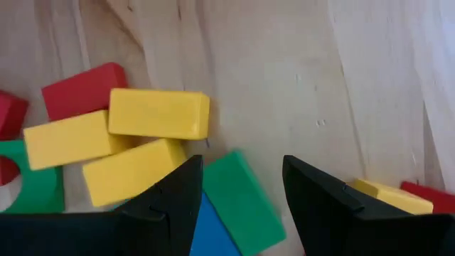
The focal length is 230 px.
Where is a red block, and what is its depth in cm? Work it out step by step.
Position in the image: (76, 96)
Edges: (47, 108), (125, 78)
Apparent size = sqrt((125 - 47)^2 + (108 - 78)^2) = 84 px
True size ≈ 6.1 cm
Depth = focal length * true size / apparent size = 230 * 6.1 / 84 = 16.7 cm
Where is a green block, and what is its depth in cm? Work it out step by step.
Position in the image: (232, 188)
Edges: (220, 217), (263, 192)
Apparent size = sqrt((263 - 220)^2 + (217 - 192)^2) = 50 px
True size ≈ 3.1 cm
Depth = focal length * true size / apparent size = 230 * 3.1 / 50 = 14.3 cm
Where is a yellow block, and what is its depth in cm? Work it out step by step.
Position in the image: (161, 114)
Edges: (158, 137), (160, 91)
Apparent size = sqrt((160 - 158)^2 + (137 - 91)^2) = 46 px
True size ≈ 2.8 cm
Depth = focal length * true size / apparent size = 230 * 2.8 / 46 = 14.0 cm
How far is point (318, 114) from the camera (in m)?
0.160
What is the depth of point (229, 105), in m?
0.167
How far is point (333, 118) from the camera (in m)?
0.158
